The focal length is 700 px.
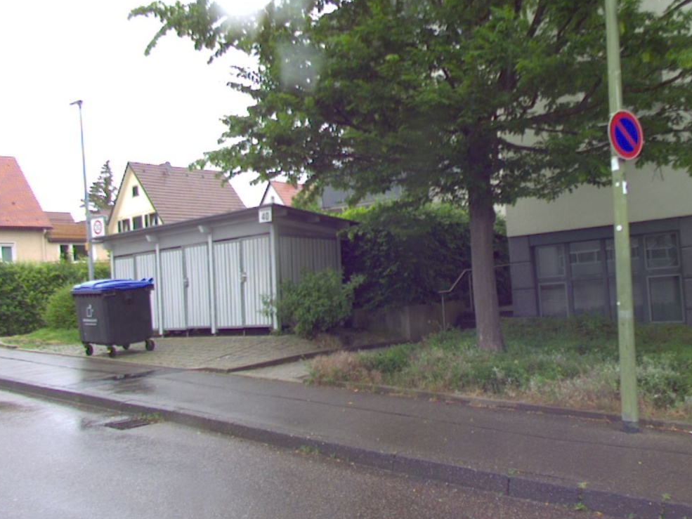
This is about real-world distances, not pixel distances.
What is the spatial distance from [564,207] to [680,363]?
5.78 m

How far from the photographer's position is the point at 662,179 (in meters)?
11.5

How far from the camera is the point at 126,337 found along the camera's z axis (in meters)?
12.3

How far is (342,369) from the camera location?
8378 mm

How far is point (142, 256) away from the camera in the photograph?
15.1 m

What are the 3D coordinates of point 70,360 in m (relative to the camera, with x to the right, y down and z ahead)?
(-4.77, 1.71, 12.26)

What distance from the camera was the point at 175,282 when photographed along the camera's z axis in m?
14.4

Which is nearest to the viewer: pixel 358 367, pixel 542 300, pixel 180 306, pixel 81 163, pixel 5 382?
pixel 358 367

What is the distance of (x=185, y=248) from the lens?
17.0m

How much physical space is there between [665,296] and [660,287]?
177 mm

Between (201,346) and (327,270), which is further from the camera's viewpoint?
(327,270)

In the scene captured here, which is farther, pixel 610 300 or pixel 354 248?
pixel 354 248

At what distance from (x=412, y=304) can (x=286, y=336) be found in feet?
9.72

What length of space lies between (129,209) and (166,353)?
46.2 metres

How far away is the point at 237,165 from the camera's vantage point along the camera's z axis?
10.6m

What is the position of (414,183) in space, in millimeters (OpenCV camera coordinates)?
(847, -901, 8620)

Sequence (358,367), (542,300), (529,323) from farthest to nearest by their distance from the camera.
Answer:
(542,300), (529,323), (358,367)

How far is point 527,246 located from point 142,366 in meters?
7.18

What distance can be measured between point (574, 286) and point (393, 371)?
5641 mm

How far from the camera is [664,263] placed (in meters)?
11.8

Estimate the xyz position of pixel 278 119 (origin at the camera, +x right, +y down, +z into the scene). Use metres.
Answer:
(-0.85, -1.74, 8.96)

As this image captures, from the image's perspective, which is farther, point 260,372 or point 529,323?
point 529,323

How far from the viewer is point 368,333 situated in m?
13.2
